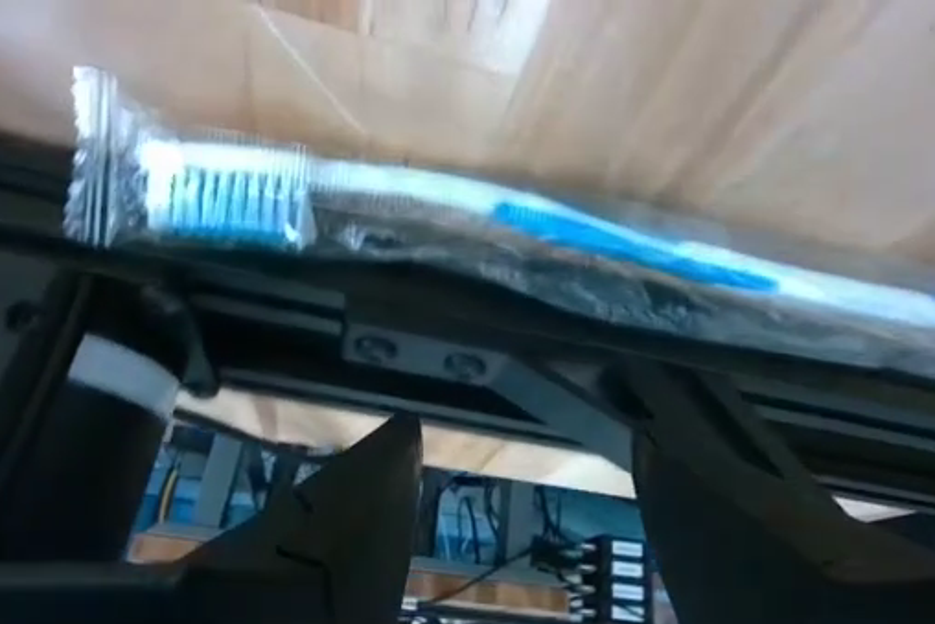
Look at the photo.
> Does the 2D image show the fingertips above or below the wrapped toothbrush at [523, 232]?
below
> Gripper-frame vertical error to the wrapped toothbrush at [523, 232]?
up by 3.5 cm
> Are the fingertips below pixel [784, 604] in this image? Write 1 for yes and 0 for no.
0
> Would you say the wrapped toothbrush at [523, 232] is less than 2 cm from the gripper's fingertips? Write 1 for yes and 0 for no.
0
